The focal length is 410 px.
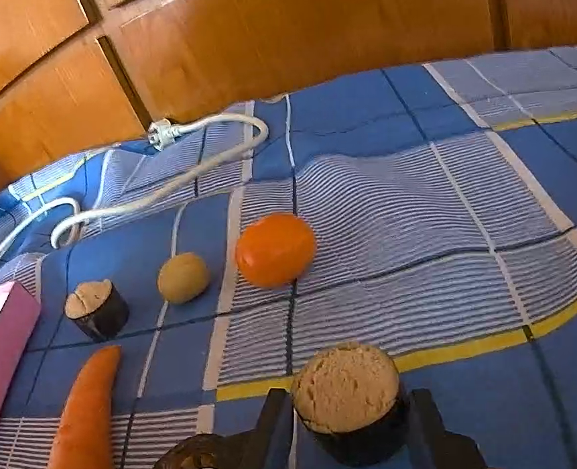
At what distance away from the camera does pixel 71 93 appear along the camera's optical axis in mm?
408

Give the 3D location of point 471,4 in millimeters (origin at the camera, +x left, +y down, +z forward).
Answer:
(-173, -242, 343)

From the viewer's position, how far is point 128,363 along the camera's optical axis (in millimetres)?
195

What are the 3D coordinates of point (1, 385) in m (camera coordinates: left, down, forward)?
(0.187, 0.085, 0.203)

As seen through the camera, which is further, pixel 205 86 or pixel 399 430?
pixel 205 86

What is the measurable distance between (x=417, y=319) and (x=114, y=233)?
22.5 cm

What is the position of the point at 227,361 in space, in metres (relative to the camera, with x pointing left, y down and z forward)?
(0.028, 0.055, 0.175)

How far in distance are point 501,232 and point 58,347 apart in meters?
0.263

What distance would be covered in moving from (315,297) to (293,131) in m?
0.171

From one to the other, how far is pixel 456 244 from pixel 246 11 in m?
0.315

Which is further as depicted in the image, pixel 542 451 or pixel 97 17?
pixel 97 17

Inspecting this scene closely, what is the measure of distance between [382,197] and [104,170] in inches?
11.89

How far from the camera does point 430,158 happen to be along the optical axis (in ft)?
0.783

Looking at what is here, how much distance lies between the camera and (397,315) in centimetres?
16.1

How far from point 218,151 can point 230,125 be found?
0.041 meters

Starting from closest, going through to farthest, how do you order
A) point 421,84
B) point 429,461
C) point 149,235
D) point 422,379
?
point 429,461, point 422,379, point 149,235, point 421,84

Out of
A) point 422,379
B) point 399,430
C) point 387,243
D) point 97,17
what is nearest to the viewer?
point 399,430

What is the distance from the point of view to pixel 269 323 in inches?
7.23

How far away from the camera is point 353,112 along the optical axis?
12.38 inches

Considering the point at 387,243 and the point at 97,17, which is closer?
the point at 387,243

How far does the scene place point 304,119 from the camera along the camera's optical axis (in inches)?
13.05

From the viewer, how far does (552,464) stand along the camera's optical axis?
0.089 meters

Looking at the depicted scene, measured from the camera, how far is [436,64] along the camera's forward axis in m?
0.348
